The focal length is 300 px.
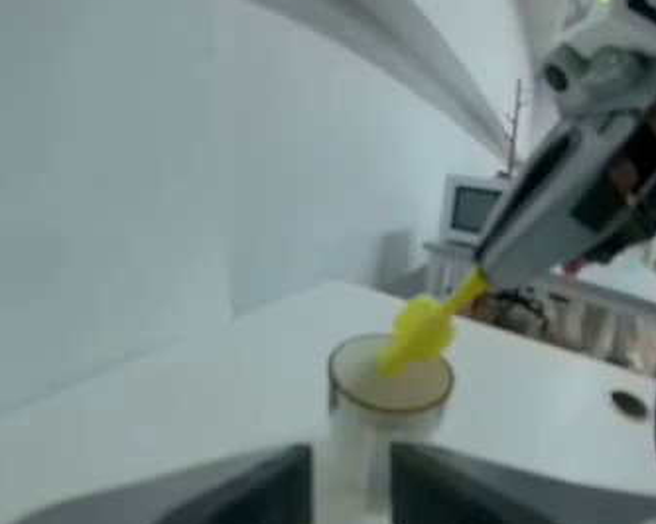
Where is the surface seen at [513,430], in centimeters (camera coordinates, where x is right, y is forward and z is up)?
(16.8, 21.4, -15.0)

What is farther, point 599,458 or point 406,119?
point 406,119

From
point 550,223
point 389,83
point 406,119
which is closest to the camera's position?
point 550,223

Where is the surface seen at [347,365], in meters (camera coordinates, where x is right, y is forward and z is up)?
(0.012, 0.175, -0.064)

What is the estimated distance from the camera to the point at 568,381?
272mm

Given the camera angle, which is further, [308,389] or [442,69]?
[442,69]

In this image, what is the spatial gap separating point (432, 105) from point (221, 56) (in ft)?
3.430

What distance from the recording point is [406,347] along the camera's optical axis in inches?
6.29

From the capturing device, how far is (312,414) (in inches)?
9.58

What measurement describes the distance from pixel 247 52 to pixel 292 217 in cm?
37.6

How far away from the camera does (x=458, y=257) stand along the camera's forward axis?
972mm

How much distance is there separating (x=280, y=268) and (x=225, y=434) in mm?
531

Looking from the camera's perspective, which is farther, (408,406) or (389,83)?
(389,83)

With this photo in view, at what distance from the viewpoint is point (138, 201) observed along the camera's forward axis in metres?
0.293

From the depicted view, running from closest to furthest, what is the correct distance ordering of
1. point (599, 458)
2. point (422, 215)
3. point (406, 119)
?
1. point (599, 458)
2. point (406, 119)
3. point (422, 215)

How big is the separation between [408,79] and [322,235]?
728mm

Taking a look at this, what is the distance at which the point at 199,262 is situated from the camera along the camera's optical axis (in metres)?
0.362

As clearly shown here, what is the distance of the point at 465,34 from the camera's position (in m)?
1.023

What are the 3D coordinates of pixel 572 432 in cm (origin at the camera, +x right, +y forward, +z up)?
(23.1, 20.1, -15.6)

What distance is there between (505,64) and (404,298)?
1.798 metres

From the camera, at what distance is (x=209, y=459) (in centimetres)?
19.0

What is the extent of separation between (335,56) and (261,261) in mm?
573

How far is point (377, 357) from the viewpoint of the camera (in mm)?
181
